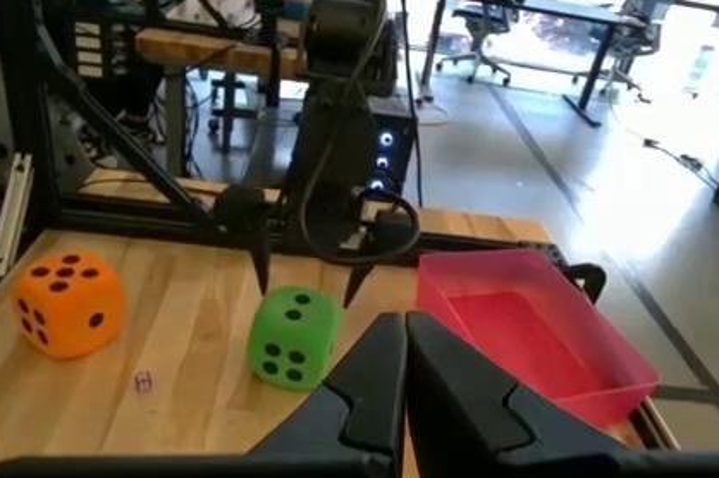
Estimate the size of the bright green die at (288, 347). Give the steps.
Physical span: about 10.2 cm
Edge pixels: (277, 384), (308, 289)
Apparent span = sqrt((308 - 277)^2 + (384 - 289)^2) = 100 px
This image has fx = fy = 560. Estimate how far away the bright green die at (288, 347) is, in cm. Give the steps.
Depth = focal length * physical span / apparent span = 560 * 10.2 / 100 = 57.1 cm
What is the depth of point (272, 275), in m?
0.74
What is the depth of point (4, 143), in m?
2.60
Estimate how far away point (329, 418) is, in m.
0.07
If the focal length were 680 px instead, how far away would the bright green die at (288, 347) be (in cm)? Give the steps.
Depth = focal length * physical span / apparent span = 680 * 10.2 / 100 = 69.4 cm
